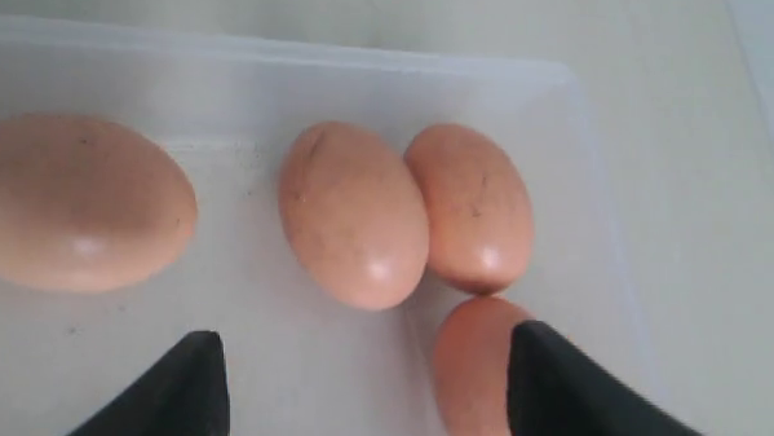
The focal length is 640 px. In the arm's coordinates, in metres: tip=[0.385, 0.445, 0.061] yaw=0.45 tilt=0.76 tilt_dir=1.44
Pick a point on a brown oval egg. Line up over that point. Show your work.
Brown oval egg: pixel (66, 202)
Going straight down, the gripper lands at: (230, 370)
Offset right in the image ≈ -0.052 m
Offset up in the image ≈ 0.035 m
Image right, in the arm's axes = (cos(yaw), sin(yaw)) = (cos(0.45), sin(0.45)) = (0.900, 0.435)
Image up, in the arm's axes = (-sin(yaw), cos(yaw)) = (-0.435, 0.900)
Move = offset right · image right + offset up · image up = -0.052 · (0.900, 0.435) + 0.035 · (-0.435, 0.900) = (-0.062, 0.009) m
Goal = tip + move = (0.385, 0.445) + (-0.062, 0.009) = (0.323, 0.454) m
Distance to move = √((-0.062)² + 0.009²) = 0.063 m
Lined up already (within 0.02 m)? 0.063 ≥ 0.02, so no
